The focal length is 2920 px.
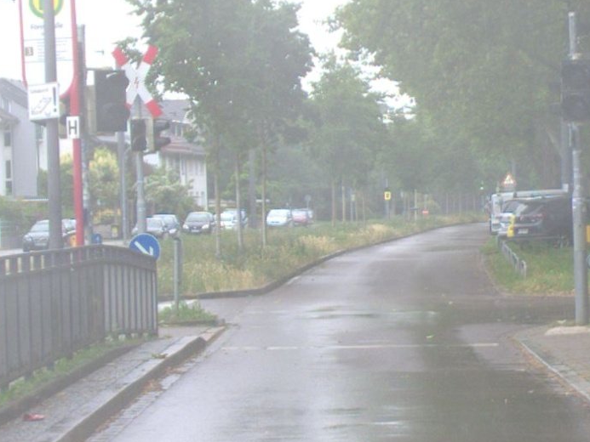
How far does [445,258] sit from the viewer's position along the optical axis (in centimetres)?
3497

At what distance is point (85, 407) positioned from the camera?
20440 millimetres

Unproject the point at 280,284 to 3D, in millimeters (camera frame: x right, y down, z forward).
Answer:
(-258, 1122, 51969)

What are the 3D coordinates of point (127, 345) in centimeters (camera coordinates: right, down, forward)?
(-152, 113, 2652)

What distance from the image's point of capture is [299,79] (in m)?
61.1

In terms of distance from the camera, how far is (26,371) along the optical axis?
19440 mm

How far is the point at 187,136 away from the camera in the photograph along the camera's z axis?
49742 mm

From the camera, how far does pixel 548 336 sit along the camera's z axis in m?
33.3

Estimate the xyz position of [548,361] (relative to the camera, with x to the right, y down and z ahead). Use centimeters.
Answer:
(252, 139, 2892)

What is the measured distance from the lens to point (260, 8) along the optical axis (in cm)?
5584

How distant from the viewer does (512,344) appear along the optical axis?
31534 millimetres

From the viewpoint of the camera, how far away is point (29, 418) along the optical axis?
18659 millimetres

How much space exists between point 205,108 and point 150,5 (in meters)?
1.96
